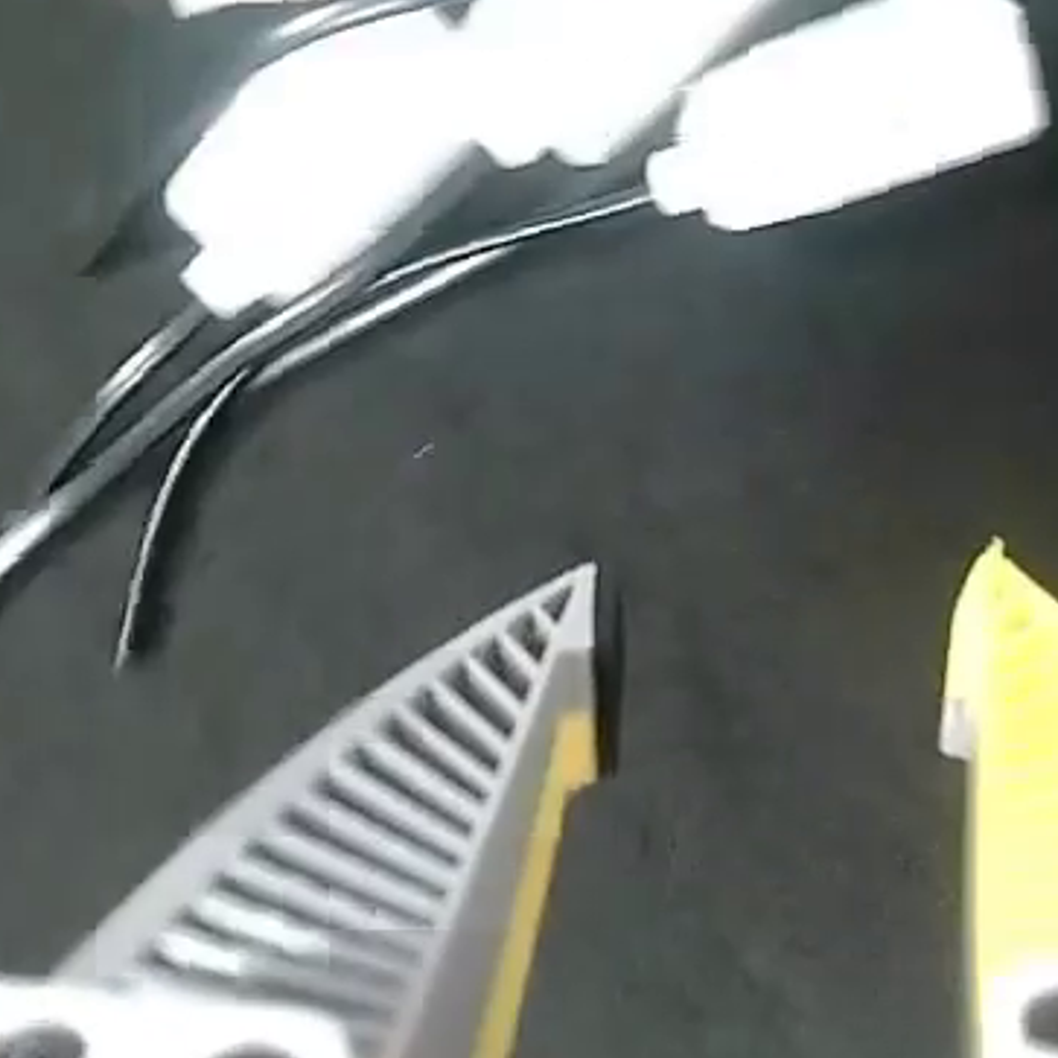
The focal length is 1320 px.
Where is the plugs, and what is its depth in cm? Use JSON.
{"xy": [849, 112], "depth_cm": 19.5}
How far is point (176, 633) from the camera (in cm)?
22.9
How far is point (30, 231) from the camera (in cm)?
24.0
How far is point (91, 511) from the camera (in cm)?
23.4
